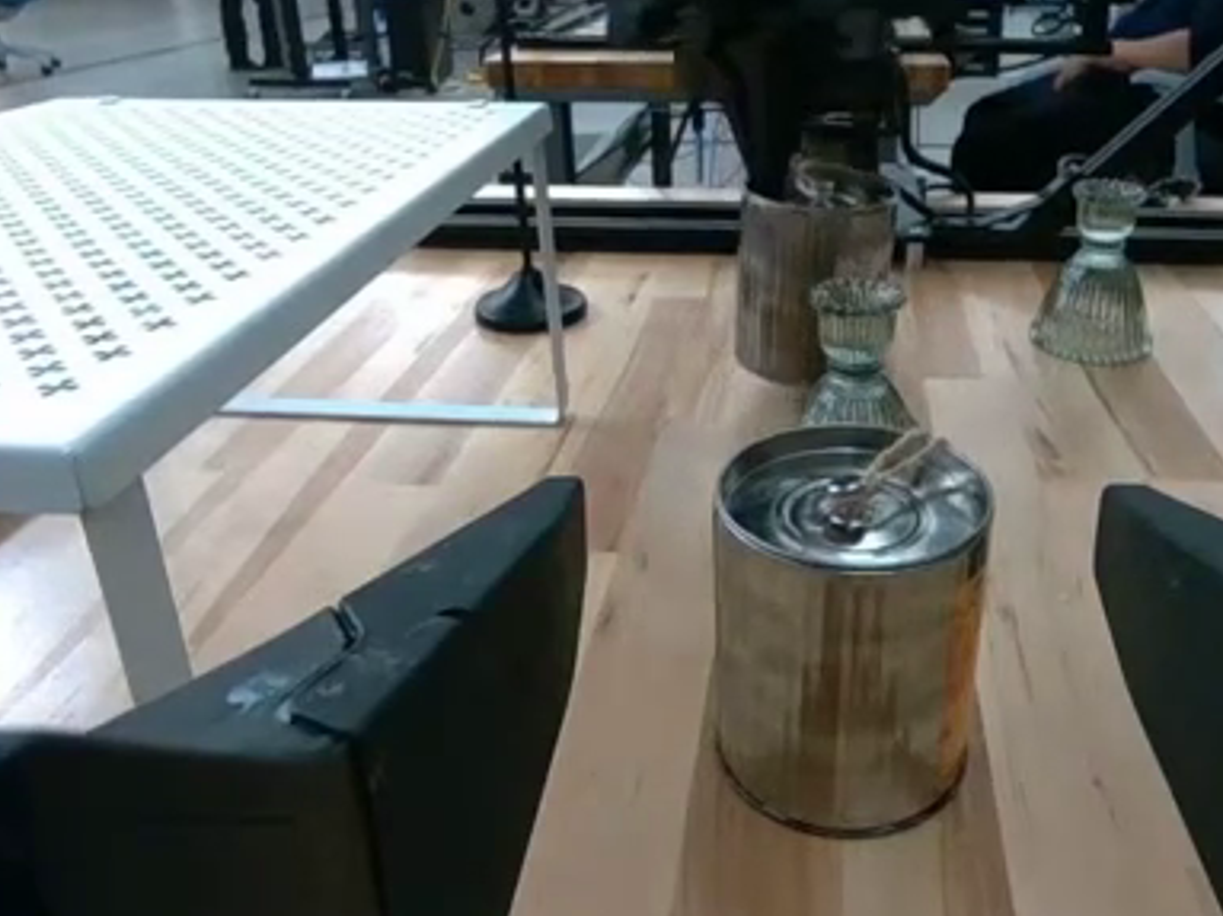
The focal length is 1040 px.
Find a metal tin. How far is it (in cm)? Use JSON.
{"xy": [847, 566], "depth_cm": 25.4}
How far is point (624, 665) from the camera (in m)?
0.339
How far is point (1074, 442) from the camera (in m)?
0.466
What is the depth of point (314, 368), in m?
0.541
